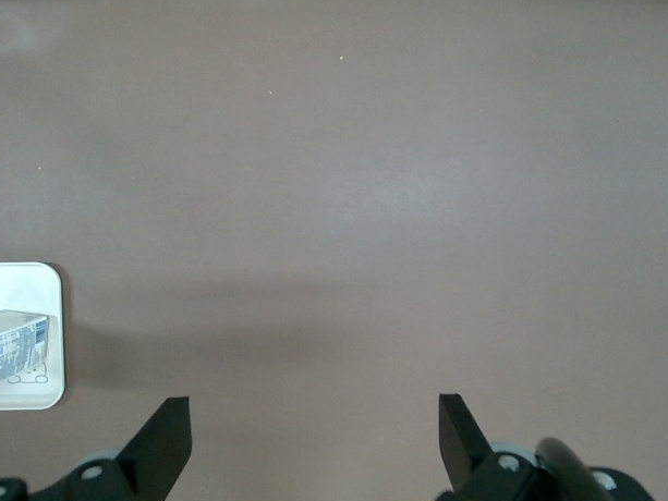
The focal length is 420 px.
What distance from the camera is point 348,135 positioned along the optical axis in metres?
0.619

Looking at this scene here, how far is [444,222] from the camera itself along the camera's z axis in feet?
2.043

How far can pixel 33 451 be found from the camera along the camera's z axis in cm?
65.1

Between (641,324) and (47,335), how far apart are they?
89.5cm

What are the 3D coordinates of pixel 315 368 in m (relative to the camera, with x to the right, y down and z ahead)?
(-0.028, 0.178, 0.637)

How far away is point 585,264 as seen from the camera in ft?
2.038

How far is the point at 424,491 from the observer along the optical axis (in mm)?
643

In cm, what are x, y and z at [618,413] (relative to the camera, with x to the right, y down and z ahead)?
(43.5, 25.0, 63.1)

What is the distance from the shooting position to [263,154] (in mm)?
623

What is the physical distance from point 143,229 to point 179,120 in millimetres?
170

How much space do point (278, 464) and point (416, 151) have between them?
1.697 ft

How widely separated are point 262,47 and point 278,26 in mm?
38

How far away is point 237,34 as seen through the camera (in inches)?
24.24

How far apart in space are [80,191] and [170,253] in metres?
0.163

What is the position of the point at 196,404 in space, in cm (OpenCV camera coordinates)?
(-20.8, 23.4, 64.3)

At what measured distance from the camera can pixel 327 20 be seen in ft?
2.007

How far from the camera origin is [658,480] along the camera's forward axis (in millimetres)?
635

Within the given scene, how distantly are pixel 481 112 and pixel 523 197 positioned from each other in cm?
14.1
